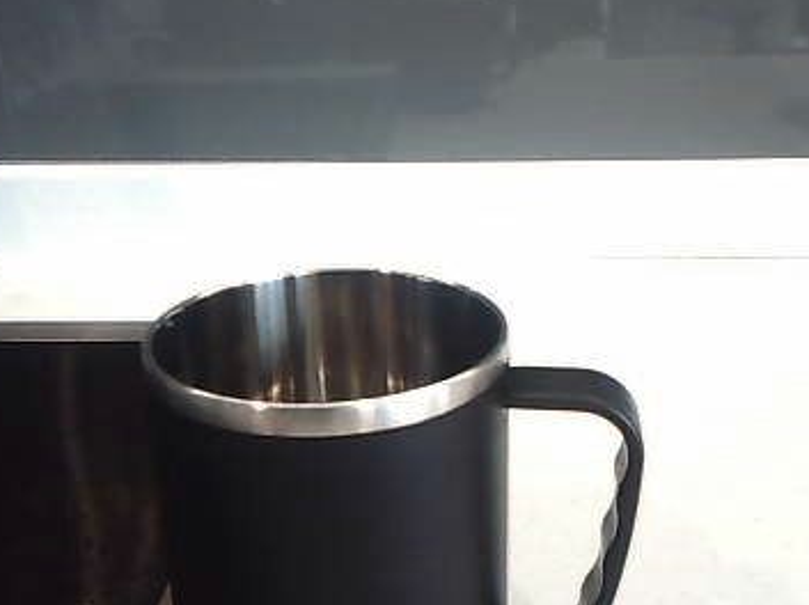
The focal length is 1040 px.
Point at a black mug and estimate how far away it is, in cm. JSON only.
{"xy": [333, 406], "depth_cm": 20.3}
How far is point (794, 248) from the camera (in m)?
0.618
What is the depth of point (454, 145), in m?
0.621
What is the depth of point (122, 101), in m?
0.615
